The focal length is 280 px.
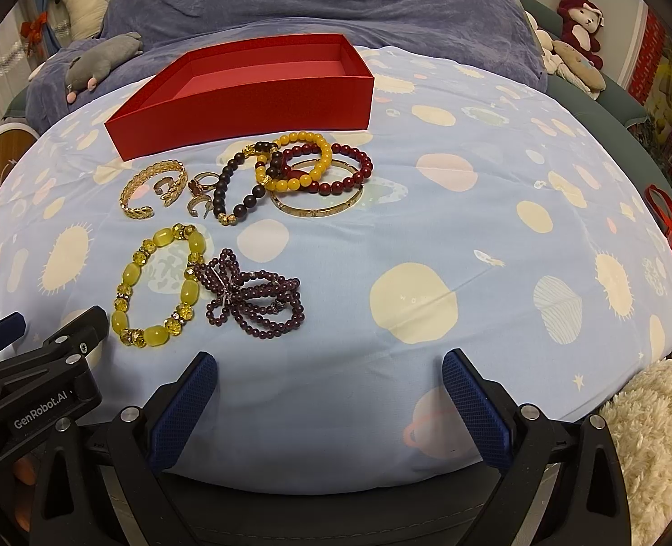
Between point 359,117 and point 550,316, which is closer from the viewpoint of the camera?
point 550,316

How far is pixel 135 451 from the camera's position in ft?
0.154

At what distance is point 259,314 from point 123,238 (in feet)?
0.397

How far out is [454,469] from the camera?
3.79 inches

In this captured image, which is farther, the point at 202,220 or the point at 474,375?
the point at 202,220

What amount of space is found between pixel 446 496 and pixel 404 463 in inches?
1.23

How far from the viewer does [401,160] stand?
0.638 ft

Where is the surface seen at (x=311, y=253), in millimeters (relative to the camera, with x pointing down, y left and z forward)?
(-10, 13, 149)

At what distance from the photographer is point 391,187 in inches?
7.01

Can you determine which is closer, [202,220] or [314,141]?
[202,220]

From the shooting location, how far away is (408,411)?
0.352ft

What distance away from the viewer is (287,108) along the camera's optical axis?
7.60 inches

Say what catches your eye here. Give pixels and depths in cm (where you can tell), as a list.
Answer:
- yellow bead bracelet (157, 290)
- gold chain bangle (148, 191)
- thin gold bangle (317, 204)
- purple bead strand (252, 306)
- cream fleece (645, 434)
- empty red box (247, 105): 18.5 cm

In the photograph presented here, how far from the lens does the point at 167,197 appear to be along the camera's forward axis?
0.550 feet

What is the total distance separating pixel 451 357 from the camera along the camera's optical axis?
10.6 cm

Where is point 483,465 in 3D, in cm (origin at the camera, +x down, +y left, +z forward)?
(9.1, -7.1, 9.7)

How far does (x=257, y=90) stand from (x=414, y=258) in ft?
0.553

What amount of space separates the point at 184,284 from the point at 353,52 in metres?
0.290
